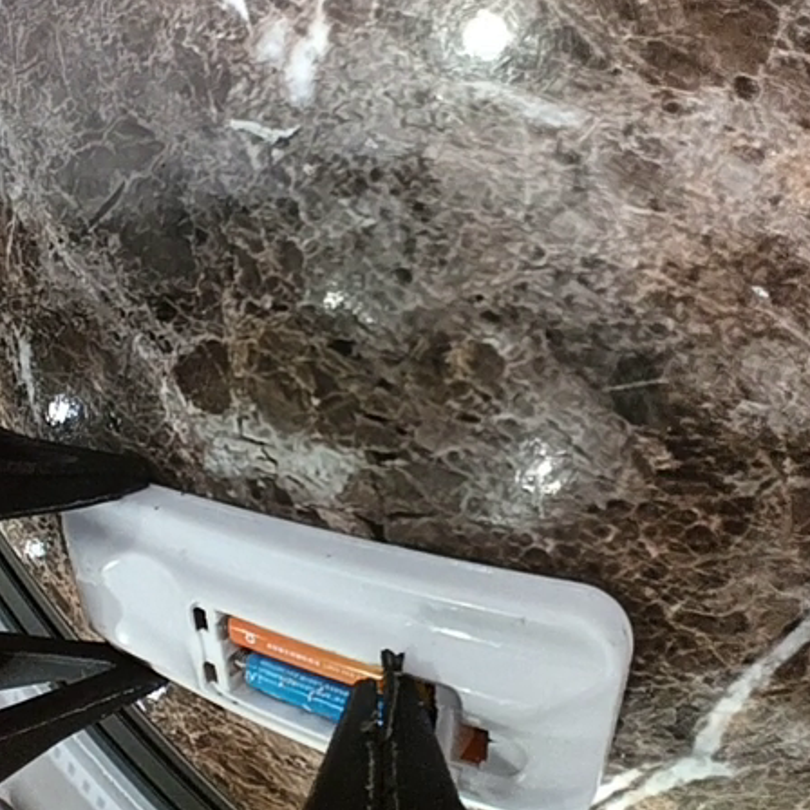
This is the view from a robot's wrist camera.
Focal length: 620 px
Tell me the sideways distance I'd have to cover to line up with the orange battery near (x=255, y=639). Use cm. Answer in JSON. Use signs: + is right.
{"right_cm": -2.4}

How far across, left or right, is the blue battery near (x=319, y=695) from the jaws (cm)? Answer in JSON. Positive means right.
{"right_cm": -1.2}

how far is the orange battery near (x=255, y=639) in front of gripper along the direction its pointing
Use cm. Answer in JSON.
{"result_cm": 1.6}

